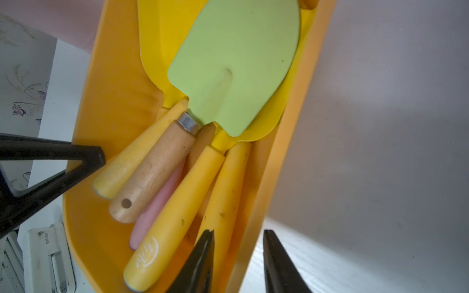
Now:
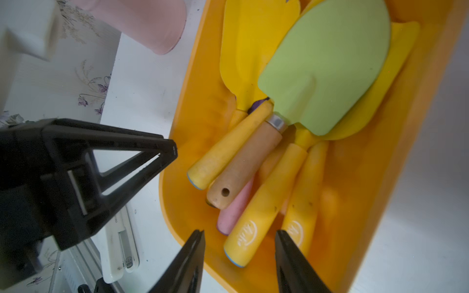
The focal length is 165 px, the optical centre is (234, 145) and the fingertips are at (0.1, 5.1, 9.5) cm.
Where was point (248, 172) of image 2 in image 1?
[153, 180]
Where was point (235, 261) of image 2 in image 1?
[131, 285]
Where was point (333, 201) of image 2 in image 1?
[254, 206]
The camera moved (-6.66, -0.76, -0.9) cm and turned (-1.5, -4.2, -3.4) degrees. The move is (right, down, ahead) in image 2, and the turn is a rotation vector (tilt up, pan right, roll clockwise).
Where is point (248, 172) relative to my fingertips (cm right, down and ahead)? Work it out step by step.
Same point in image 1: (153, 180)
Lens distortion: small
Corrected for the turn = (153, 180) rotated by (1.5, 4.2, 3.4) degrees = (166, 170)
Disparity in x = 166 - 248 = -82 px
Pixels from centre = 166 - 234 = -68 px
Depth = (focal length * move right - pixels from centre * move ahead) / disparity = (165 * (-6.66) - (-68) * (-0.9)) / (-82) = (-1098.9 - 61.2) / (-82) = -1160.1 / (-82) = 14.1 cm
Right of the camera = (x - centre x) * depth / focal length = (248 - 234) * 14.1 / 165 = 1.2 cm
Down from the camera = (y - centre y) * depth / focal length = (172 - 145) * 14.1 / 165 = 2.3 cm
Offset = (right, down, depth) - fingertips = (1.2, 2.3, 14.1) - (0.1, 5.1, 9.5) = (1.1, -2.8, 4.6) cm
Would the fingertips close on that exact spot? no
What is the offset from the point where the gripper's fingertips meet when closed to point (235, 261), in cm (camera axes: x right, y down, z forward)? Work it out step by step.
Same point in image 1: (131, 285)
Lens distortion: small
Corrected for the turn = (131, 285) rotated by (1.5, 4.2, 3.4) degrees = (142, 267)
Disparity in x = 142 - 235 = -93 px
Pixels from centre = 142 - 234 = -92 px
Depth = (focal length * move right - pixels from centre * move ahead) / disparity = (165 * (-6.66) - (-92) * (-0.9)) / (-93) = (-1098.9 - 82.8) / (-93) = -1181.7 / (-93) = 12.7 cm
Right of the camera ~ 0.1 cm
Down from the camera ~ 8.3 cm
Offset = (right, down, depth) - fingertips = (0.1, 8.3, 12.7) - (0.1, 5.1, 9.5) = (0.0, 3.2, 3.2) cm
Would the fingertips close on that exact spot? no
